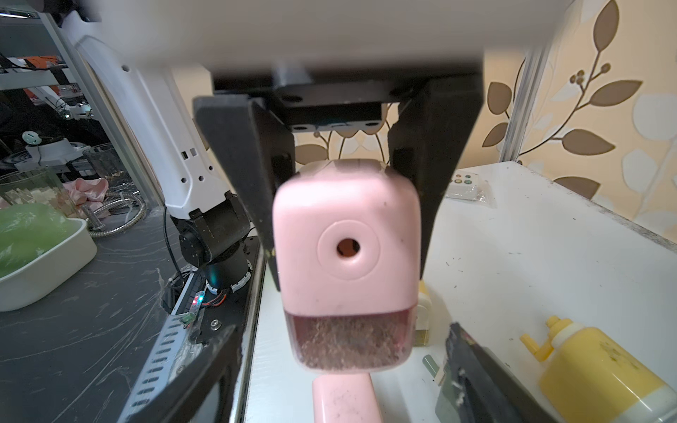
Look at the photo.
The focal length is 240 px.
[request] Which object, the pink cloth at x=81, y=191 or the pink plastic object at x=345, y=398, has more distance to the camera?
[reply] The pink cloth
